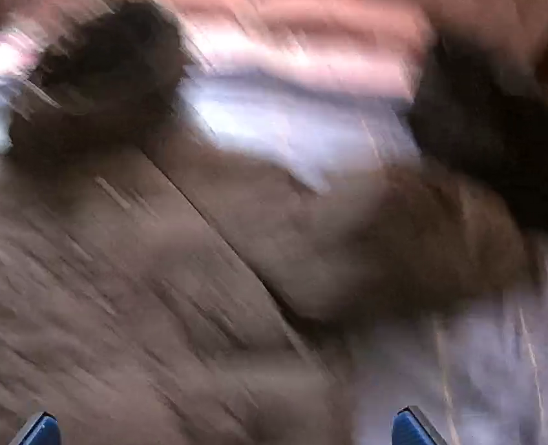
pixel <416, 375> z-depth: 0.359 m
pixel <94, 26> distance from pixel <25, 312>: 0.460 m
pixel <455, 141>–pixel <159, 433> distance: 0.570 m
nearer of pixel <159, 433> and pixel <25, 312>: Pixel <159, 433>
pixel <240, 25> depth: 1.047 m
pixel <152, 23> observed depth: 0.556 m
